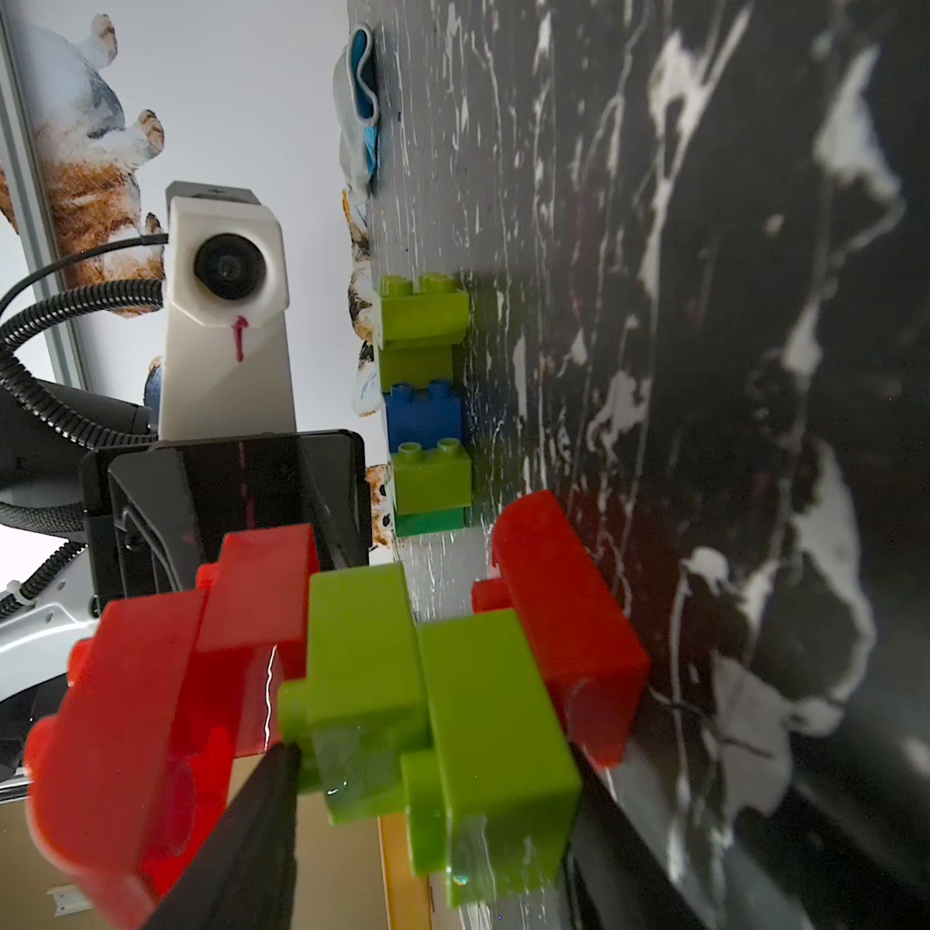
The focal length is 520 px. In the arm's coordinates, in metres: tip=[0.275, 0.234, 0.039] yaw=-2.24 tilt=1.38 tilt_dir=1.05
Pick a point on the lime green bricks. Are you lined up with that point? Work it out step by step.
Lime green bricks: pixel (458, 723)
Going straight down, the gripper lands at: (433, 770)
Error right in the picture ≈ 0.007 m
Error up in the picture ≈ 0.023 m
Picture right, in the arm's axes = (cos(yaw), sin(yaw)) = (cos(-2.24), sin(-2.24)) = (-0.620, -0.784)
Picture up, in the arm's axes = (-sin(yaw), cos(yaw)) = (0.784, -0.620)
Move = error right * picture right + error up * picture up = 0.007 * (-0.620, -0.784) + 0.023 * (0.784, -0.620) = (0.014, -0.020) m
Target = tip + move = (0.275, 0.234) + (0.014, -0.020) = (0.289, 0.214) m
Distance to move = sqrt(0.014^2 + (-0.020)^2) = 0.024 m
Lined up (within 0.02 m)? 0.024 >= 0.02, so no
